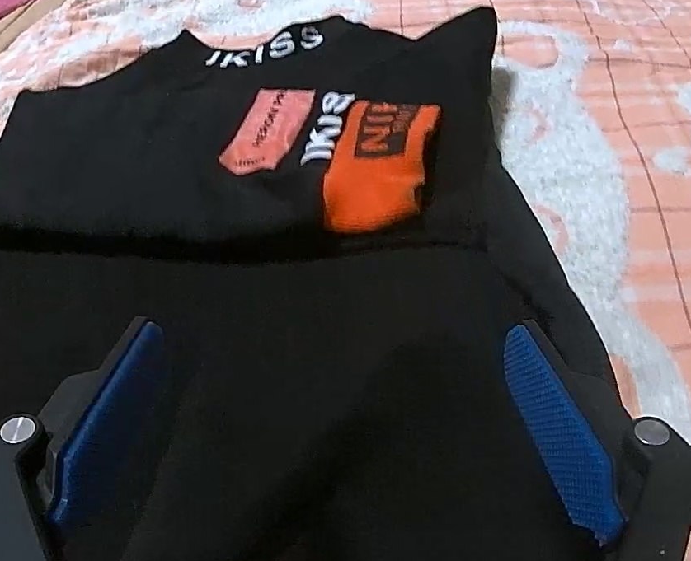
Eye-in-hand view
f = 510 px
Compare the depth of point (218,153) and point (400,518). Which is farther?

point (218,153)

From the camera, how far is point (467,491)? (Unit: mm)

169

Is point (655,398) nearer to the point the photo was taken from than point (116,29)?

Yes

